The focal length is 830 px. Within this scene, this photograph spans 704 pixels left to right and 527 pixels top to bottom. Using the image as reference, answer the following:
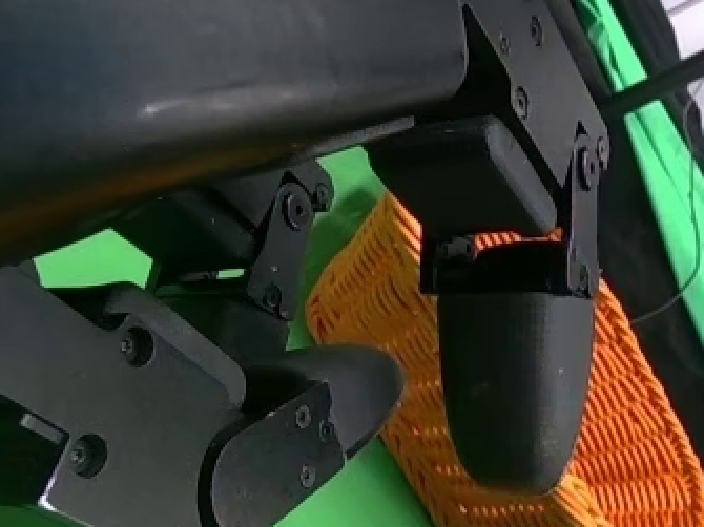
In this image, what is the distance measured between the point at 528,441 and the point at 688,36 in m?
1.87

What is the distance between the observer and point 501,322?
150 millimetres

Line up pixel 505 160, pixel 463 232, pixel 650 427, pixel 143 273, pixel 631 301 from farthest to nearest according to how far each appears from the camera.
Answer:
pixel 631 301
pixel 650 427
pixel 143 273
pixel 463 232
pixel 505 160

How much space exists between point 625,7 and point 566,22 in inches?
11.69

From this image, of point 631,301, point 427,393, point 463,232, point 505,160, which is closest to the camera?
point 505,160

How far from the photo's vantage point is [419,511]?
385mm

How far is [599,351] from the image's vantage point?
0.49 meters

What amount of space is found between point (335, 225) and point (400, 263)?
101 mm

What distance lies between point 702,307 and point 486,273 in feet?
2.75

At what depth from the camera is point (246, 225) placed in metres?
0.16

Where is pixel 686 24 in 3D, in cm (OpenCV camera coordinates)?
(74.0, -53.6, 177.2)

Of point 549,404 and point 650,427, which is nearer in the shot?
point 549,404

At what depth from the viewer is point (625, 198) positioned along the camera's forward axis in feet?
2.89

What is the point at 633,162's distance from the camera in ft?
2.84

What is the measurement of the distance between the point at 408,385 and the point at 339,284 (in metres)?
0.05

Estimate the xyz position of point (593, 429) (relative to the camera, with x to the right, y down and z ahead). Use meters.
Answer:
(0.152, 0.105, 0.499)

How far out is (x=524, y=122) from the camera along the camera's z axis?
0.13 metres

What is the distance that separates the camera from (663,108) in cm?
103.8

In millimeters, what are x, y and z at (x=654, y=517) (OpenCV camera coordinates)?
(187, 158, 481)

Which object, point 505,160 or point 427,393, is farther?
point 427,393

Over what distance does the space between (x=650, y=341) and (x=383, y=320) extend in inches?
26.50

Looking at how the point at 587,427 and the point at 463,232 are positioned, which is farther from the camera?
the point at 587,427

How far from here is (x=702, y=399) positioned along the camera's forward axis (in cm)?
93.6
